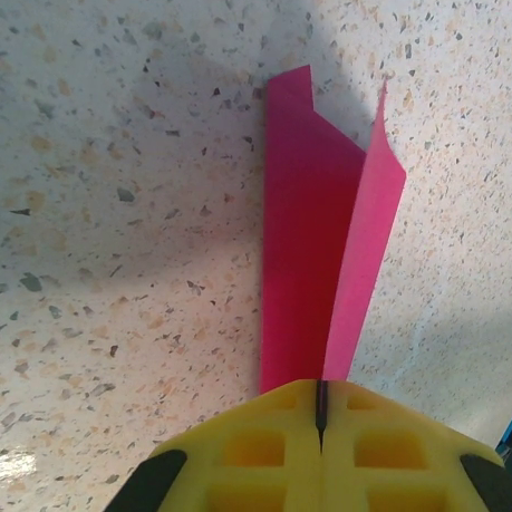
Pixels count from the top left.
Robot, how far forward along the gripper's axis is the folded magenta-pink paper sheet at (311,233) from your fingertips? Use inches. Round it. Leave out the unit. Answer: 2
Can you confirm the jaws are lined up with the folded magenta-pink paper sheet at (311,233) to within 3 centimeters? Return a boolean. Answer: true
